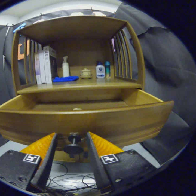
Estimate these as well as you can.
The depth of the pulled-out drawer @ <79, 119> is 0.13 meters.
In this image, the depth of the countertop @ <79, 85> is roughly 0.32 meters.
Seen from the camera, the spot at <41, 146> lies at a depth of 0.08 meters.
In terms of distance to the camera, between the spot at <38, 156> and the spot at <41, 141> the larger belongs to the spot at <41, 141>.
From the lens, the spot at <20, 62> is about 0.66 meters away.
The z-distance from the camera to the spot at <6, 124> is 0.11 meters.
The spot at <75, 135> lies at roughly 0.13 meters from the camera.
The depth at the spot at <53, 99> is 0.41 meters.
